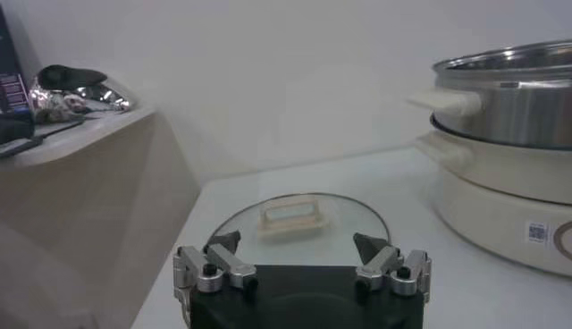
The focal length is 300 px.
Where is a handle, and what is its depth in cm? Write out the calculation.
Position in the image: (456, 103)
Edge pixels: (409, 97), (480, 106)
Span in the image = sqrt((480 - 409)^2 + (106 - 97)^2) = 72 px
Actual span ≈ 8.0 cm
Distance from the camera = focal length * actual span / span in the image = 300 * 8.0 / 72 = 33.3 cm
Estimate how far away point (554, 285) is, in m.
0.305
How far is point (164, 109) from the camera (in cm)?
68.1
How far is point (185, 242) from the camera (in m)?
0.494
